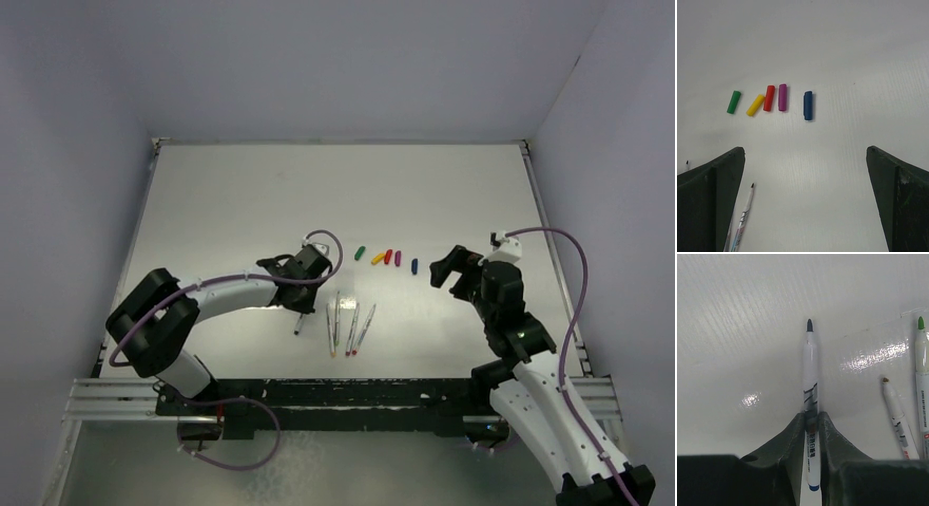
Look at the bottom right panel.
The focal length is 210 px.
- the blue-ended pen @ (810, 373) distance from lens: 129 millimetres
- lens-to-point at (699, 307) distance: 122 millimetres
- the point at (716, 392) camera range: 144 millimetres
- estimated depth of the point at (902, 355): 128 millimetres
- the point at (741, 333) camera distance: 127 millimetres
